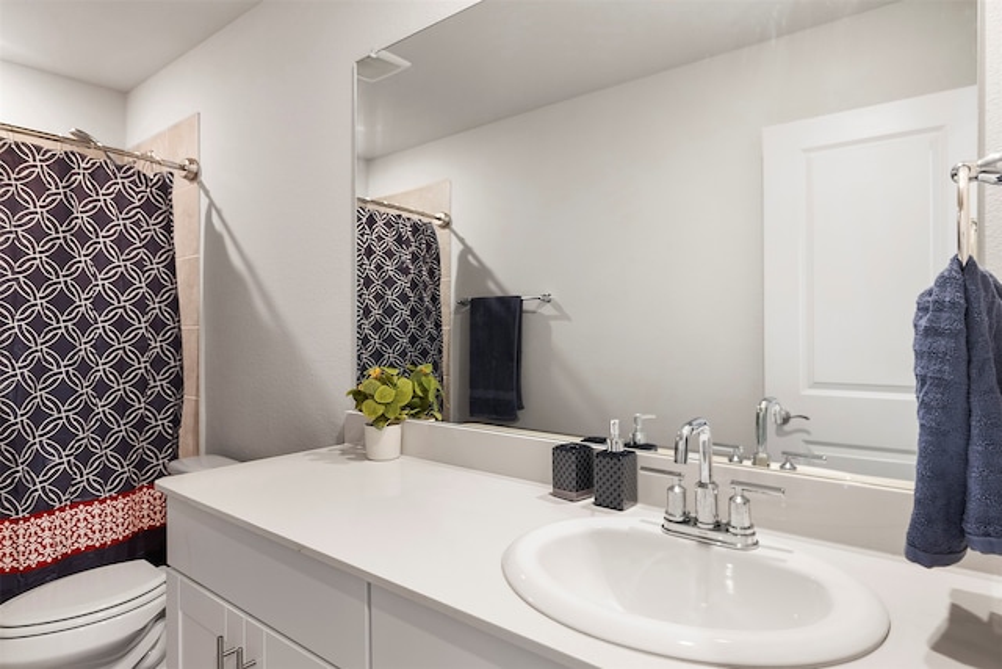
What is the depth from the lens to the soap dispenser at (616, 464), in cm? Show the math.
Edges: (616, 419), (615, 510)
Physical size across the view ≈ 17.1 cm
Size in the image = sqrt((616 - 615)^2 + (510 - 419)^2) = 91 px
Focal length ≈ 580 px
Depth = focal length * physical size / size in the image = 580 * 17.1 / 91 = 109.0 cm
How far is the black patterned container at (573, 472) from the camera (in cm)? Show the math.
Edges: (573, 442), (573, 501)
Physical size across the view ≈ 11.8 cm
Size in the image = 501 - 442 = 59 px
Depth = focal length * physical size / size in the image = 580 * 11.8 / 59 = 116.0 cm
